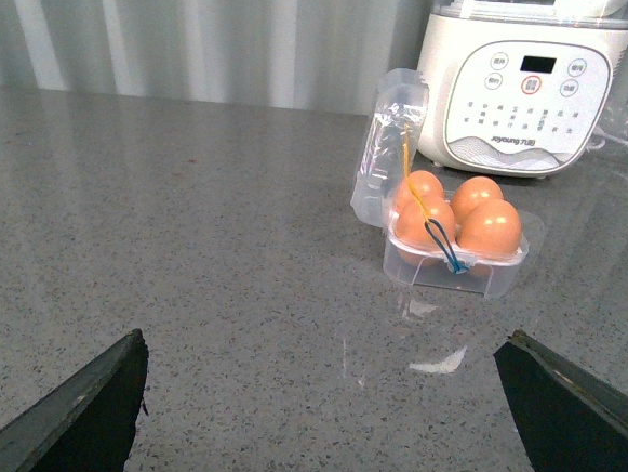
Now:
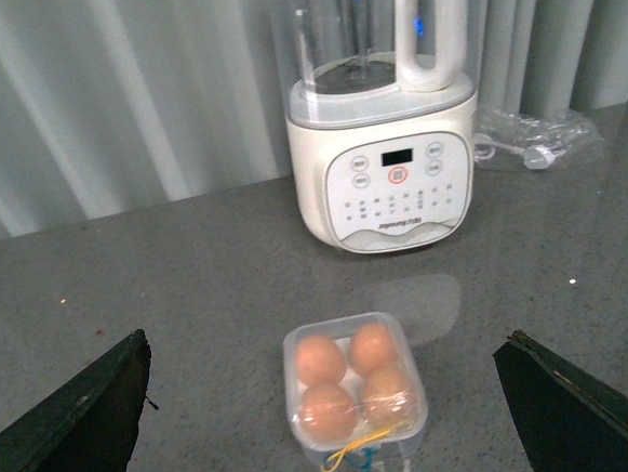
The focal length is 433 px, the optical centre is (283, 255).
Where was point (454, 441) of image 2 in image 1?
[540, 300]
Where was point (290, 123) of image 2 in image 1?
[436, 16]
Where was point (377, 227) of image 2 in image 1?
[489, 139]
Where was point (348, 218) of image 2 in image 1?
[465, 119]
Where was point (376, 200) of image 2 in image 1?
[500, 107]
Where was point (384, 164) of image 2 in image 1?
[522, 68]
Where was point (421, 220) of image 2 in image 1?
[534, 143]
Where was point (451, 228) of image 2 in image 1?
[560, 164]
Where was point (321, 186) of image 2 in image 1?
[452, 79]
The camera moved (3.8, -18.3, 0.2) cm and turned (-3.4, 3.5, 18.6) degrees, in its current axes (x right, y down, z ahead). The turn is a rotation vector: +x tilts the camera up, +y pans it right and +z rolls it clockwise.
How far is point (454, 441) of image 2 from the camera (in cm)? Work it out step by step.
Same point in image 1: (540, 300)
Lens distortion: small
Without the rotation = (540, 300) rotated by (3.4, -3.5, -18.6) degrees = (503, 196)
Parallax in y = 196 - 441 = -245 px
Pixels from centre = 196 - 255 = -59 px
Depth = (focal length * move down - pixels from centre * move ahead) / parallax = (433 * (-18.3) - (-59) * 0.2) / (-245) = (-7923.9 - (-11.8)) / (-245) = -7912.1 / (-245) = 32.3 cm
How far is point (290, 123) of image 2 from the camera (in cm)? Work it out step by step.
Same point in image 1: (436, 16)
Lens distortion: small
Without the rotation = (436, 16) rotated by (3.4, -3.5, -18.6) degrees = (323, -48)
Parallax in y = -48 - 123 = -171 px
Pixels from centre = -48 - 255 = -303 px
Depth = (focal length * move down - pixels from centre * move ahead) / parallax = (433 * (-18.3) - (-303) * 0.2) / (-171) = (-7923.9 - (-60.6)) / (-171) = -7863.3 / (-171) = 46.0 cm
